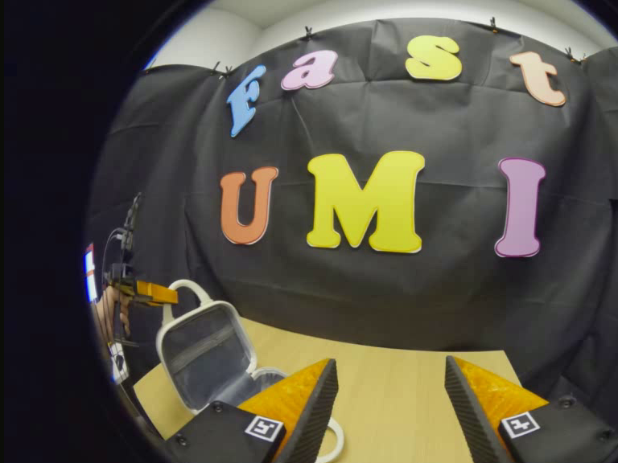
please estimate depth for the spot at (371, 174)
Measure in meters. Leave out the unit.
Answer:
0.723
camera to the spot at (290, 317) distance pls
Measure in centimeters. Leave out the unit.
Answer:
89.6
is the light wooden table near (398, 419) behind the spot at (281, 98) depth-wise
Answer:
No.
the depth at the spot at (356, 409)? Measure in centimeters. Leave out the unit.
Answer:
48.2
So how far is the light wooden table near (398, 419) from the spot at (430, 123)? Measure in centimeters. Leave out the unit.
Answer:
88.9
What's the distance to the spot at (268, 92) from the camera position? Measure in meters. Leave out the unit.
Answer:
0.961
